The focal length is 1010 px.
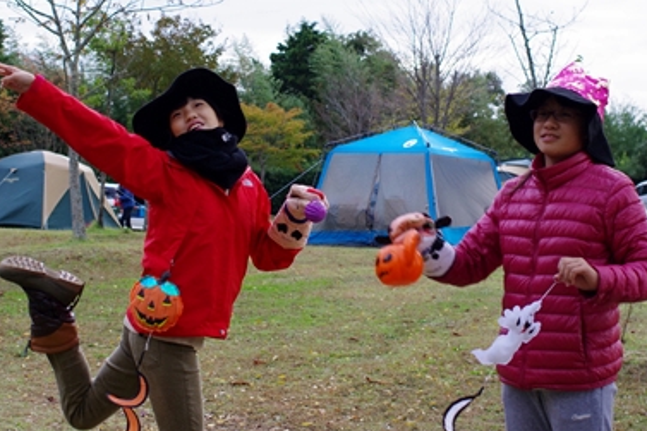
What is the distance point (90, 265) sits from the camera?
1287 centimetres

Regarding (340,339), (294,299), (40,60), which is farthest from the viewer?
(40,60)

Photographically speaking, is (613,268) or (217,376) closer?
(613,268)

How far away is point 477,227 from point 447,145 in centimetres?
1522

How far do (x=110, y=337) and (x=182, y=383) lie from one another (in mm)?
5507

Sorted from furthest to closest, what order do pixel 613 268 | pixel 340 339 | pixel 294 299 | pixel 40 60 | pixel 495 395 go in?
pixel 40 60 > pixel 294 299 > pixel 340 339 > pixel 495 395 > pixel 613 268

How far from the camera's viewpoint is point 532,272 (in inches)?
125

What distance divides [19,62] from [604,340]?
29.6 meters

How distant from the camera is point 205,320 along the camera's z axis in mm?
3414

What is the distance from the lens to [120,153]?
11.2 ft

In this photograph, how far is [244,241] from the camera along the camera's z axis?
3618mm

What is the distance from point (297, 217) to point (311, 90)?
35387 millimetres

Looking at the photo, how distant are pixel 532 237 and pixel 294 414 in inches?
138

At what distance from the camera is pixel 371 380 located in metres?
7.10

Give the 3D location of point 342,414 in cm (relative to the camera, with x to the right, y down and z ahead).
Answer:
(12, 125, 639)

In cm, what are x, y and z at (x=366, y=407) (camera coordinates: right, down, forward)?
(27, 123, 652)

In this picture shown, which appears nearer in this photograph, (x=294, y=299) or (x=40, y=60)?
(x=294, y=299)

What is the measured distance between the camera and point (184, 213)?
3423 millimetres

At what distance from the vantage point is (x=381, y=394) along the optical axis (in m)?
6.80

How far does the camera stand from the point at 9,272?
3796 mm

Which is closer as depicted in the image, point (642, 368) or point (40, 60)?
point (642, 368)

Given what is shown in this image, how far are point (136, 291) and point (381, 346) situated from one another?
5.12 m

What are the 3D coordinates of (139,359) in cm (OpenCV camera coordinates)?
(-63, 50, 349)
